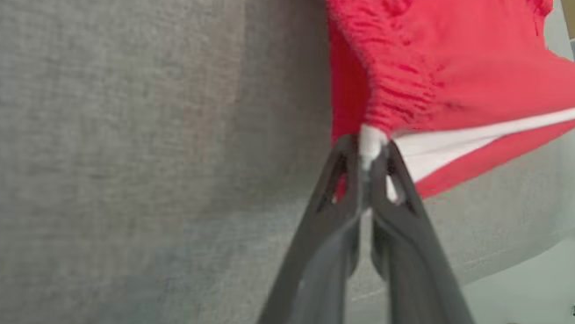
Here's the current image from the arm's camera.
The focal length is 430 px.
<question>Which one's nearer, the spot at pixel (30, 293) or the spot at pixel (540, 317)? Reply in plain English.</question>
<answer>It's the spot at pixel (30, 293).</answer>
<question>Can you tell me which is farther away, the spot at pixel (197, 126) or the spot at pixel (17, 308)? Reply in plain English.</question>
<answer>The spot at pixel (197, 126), I'd say.</answer>
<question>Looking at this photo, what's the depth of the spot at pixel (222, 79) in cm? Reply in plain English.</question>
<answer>11.6cm, roughly.</answer>
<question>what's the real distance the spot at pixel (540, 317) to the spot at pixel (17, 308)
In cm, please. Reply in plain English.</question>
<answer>The distance is about 125.9cm.</answer>
